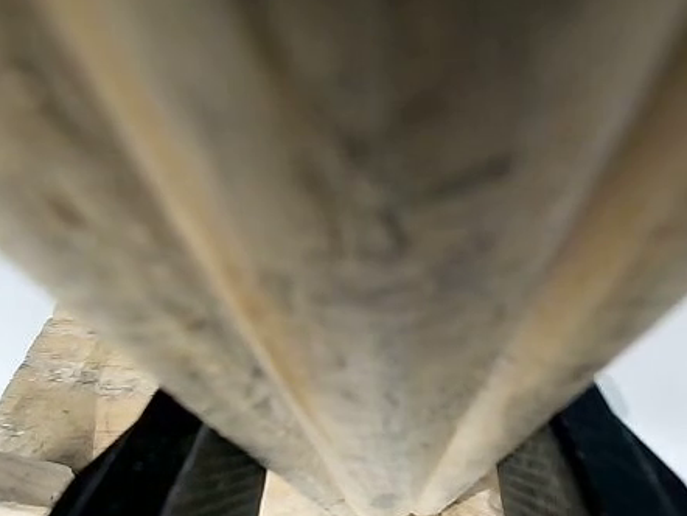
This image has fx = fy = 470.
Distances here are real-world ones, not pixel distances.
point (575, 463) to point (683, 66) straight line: 4.5cm
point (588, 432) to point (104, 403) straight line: 19.8cm
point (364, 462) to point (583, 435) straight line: 3.2cm
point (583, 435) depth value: 5.6cm
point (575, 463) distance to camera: 5.4cm
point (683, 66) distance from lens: 3.3cm
